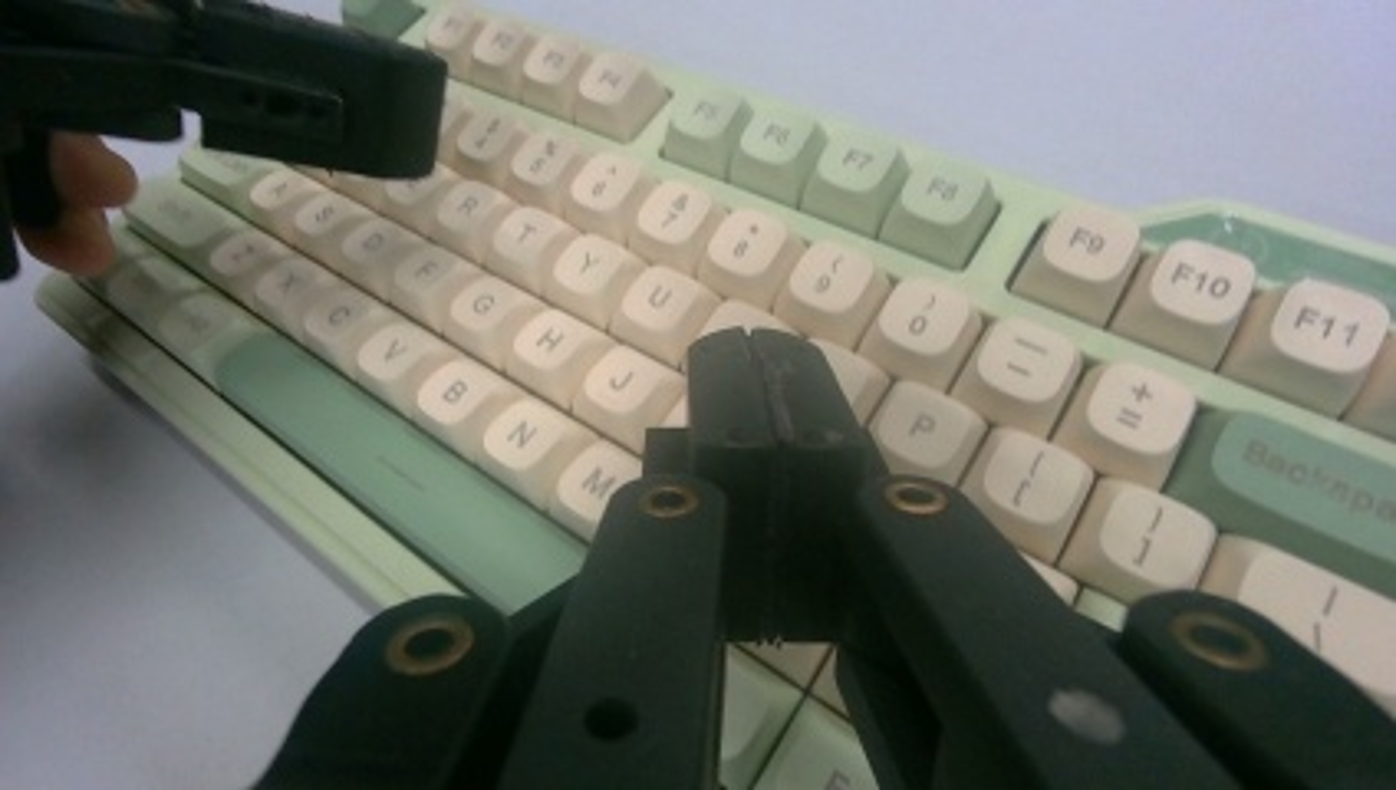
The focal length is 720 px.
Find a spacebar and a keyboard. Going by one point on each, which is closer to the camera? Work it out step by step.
Spacebar: at (469, 525), depth ≈ 12.8 cm
Keyboard: at (403, 340), depth ≈ 15.0 cm
Comparison: 12.8 < 15.0
Answer: spacebar
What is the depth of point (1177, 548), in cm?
10.6
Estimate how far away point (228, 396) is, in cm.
15.6
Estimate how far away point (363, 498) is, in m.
0.136
